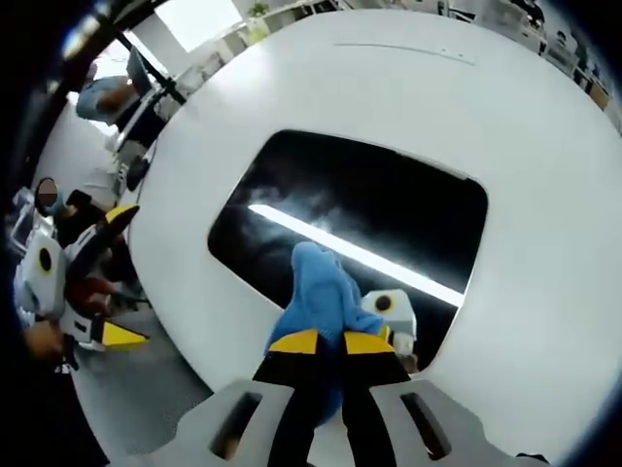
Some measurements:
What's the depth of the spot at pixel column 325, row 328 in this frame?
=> About 0.103m.
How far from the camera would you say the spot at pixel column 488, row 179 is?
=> About 0.134m.
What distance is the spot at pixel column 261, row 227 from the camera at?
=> About 0.177m.
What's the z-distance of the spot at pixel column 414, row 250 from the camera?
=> About 0.133m.
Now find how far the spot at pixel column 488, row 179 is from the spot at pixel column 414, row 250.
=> About 0.104m.
